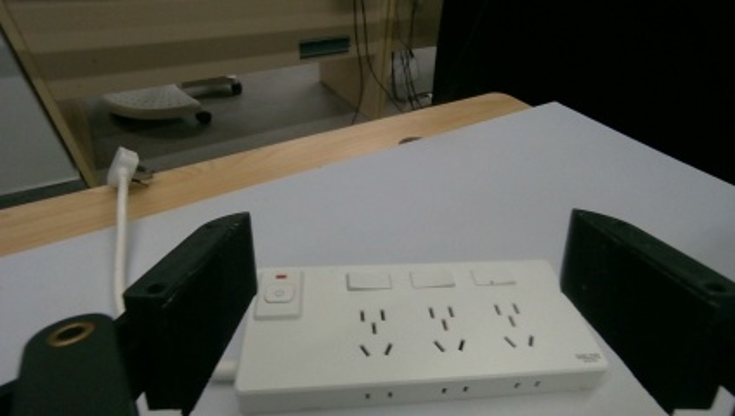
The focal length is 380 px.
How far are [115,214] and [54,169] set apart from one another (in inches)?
45.09

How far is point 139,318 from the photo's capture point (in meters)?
0.062

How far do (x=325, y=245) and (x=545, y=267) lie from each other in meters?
0.170

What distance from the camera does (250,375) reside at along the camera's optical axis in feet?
0.657

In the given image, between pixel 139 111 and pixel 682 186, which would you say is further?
pixel 139 111

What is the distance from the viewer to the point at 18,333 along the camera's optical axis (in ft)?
0.773

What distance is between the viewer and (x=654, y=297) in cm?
7.1

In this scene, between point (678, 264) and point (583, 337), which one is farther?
point (583, 337)

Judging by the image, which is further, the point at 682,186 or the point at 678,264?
the point at 682,186

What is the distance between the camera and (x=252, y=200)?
1.143 feet

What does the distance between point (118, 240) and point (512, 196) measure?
0.348 metres

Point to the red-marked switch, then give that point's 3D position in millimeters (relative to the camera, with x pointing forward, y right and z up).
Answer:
(279, 292), at (239, -56, -53)

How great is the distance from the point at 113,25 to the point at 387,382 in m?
1.302

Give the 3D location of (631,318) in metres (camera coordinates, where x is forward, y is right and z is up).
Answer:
(0.078, 0.055, -0.023)

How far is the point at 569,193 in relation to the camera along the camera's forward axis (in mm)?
389

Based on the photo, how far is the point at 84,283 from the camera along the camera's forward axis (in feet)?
0.874

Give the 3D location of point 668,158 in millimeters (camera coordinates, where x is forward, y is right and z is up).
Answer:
(457, 368, 61)

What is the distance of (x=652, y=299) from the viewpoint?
0.072 metres
